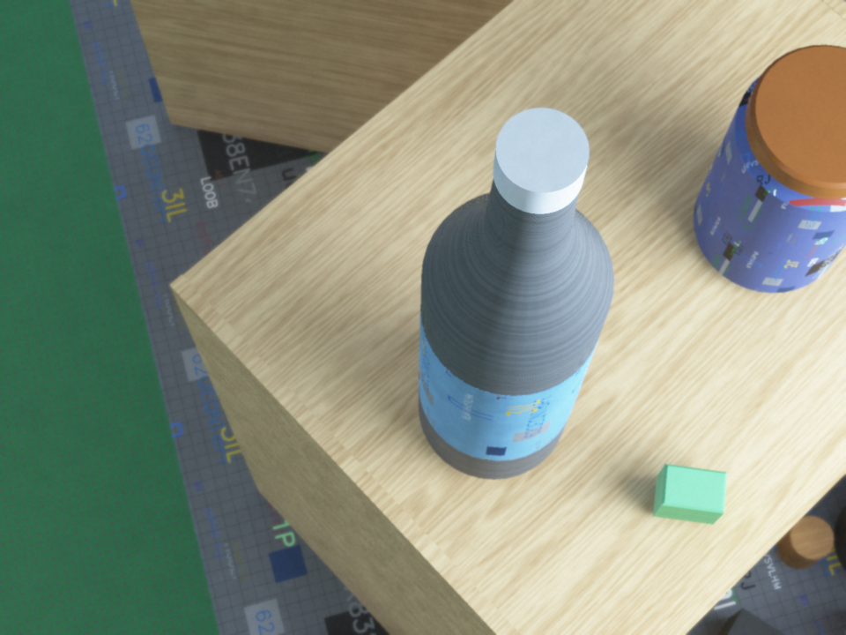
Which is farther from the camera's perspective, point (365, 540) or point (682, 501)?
point (365, 540)

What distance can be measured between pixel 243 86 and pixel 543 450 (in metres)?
0.62

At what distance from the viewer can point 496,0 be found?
104.7cm

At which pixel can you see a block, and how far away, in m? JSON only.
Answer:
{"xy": [690, 494], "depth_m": 0.718}

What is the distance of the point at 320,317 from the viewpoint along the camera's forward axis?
2.548 feet

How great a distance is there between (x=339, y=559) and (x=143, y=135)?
1.533ft

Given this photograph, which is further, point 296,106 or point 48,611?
point 48,611

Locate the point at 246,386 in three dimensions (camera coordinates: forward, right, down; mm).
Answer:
(824, -98, 38)

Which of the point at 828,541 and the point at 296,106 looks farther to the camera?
the point at 296,106

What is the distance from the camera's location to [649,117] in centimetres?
81.7

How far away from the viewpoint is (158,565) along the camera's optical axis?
6.015ft

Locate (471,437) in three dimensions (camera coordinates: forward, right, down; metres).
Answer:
(0.681, 0.022, 0.055)

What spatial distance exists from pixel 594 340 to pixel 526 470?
0.17m

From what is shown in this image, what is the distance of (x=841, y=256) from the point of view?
0.79 meters

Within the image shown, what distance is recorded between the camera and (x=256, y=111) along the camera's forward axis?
50.85 inches

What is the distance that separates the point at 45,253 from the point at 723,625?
3.653ft

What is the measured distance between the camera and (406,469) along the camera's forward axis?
75.0 cm

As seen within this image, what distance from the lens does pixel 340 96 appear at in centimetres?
123.3
